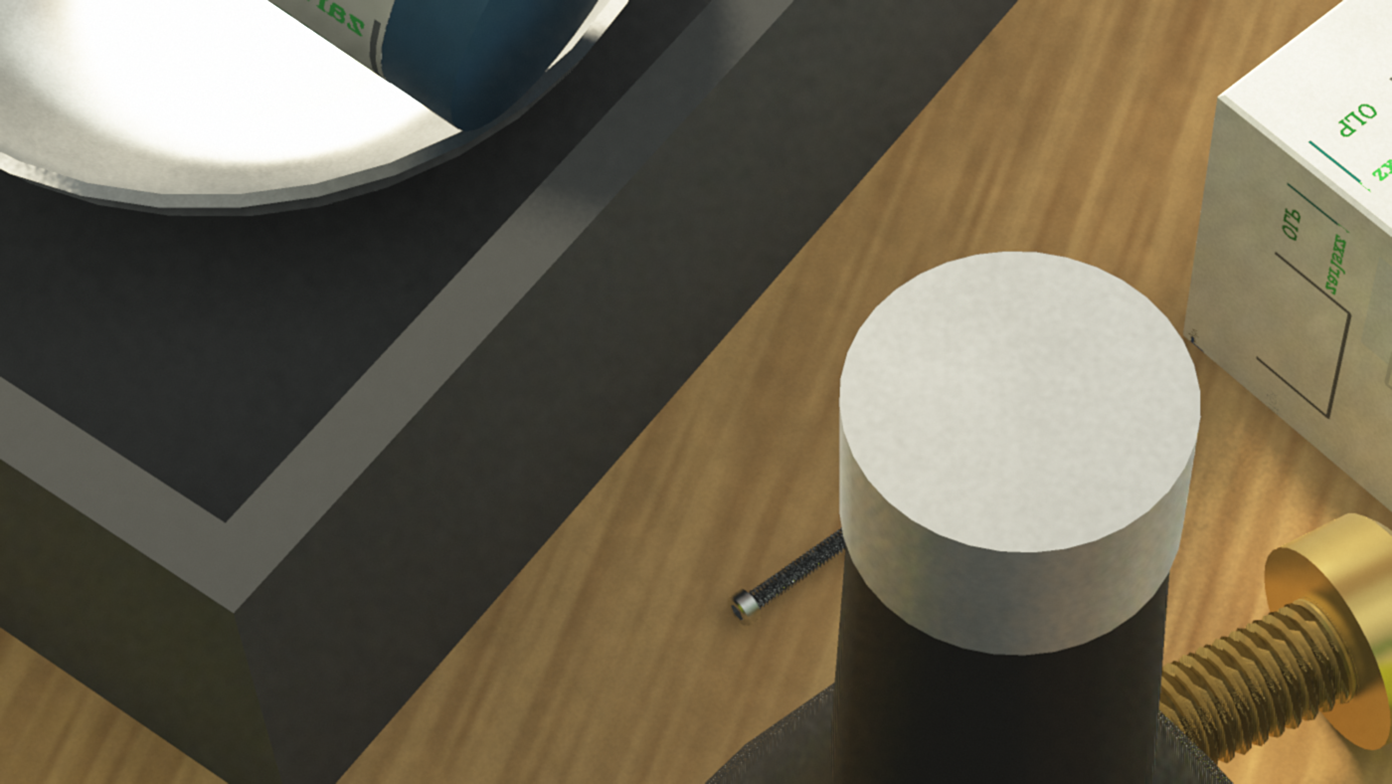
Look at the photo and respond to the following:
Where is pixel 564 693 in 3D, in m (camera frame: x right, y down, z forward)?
(-0.023, 0.053, 0.622)

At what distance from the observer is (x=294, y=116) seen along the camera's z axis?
68.6 centimetres

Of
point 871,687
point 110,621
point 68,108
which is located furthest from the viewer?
point 68,108

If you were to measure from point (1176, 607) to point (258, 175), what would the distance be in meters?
0.192

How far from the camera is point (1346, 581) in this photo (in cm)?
58.5

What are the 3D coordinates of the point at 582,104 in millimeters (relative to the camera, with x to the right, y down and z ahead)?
(-22, -56, 690)

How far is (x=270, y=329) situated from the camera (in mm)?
663

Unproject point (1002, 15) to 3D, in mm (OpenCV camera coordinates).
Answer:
(61, -75, 702)

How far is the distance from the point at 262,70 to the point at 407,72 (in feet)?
0.312

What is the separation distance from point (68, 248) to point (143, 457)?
0.168 feet

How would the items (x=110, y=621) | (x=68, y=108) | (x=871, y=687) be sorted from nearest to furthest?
1. (x=871, y=687)
2. (x=110, y=621)
3. (x=68, y=108)

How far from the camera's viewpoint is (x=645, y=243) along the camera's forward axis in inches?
23.97

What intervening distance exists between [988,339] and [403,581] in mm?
309

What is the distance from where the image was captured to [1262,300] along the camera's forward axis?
62.7 cm

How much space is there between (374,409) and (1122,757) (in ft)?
0.854

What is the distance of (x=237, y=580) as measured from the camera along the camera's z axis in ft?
1.802

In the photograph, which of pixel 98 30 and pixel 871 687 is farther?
pixel 98 30

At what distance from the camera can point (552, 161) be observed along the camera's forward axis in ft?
2.240

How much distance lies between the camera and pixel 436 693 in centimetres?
62.2

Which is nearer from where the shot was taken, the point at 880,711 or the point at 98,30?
the point at 880,711

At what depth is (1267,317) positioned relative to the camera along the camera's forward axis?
0.630 m

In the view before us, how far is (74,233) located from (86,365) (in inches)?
1.23

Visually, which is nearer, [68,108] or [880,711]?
[880,711]
